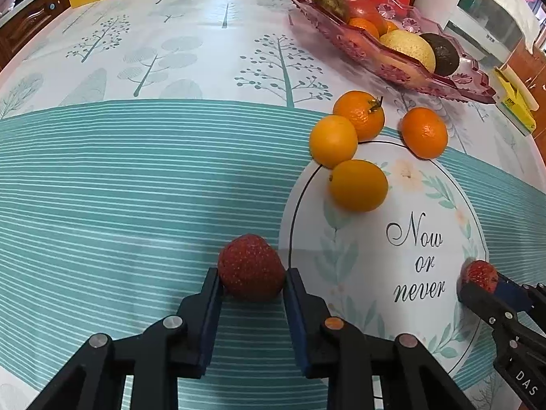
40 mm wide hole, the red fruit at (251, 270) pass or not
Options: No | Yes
Yes
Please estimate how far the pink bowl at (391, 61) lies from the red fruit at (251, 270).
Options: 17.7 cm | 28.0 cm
17.7 cm
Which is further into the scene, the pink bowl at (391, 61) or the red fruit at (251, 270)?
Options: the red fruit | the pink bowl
the pink bowl
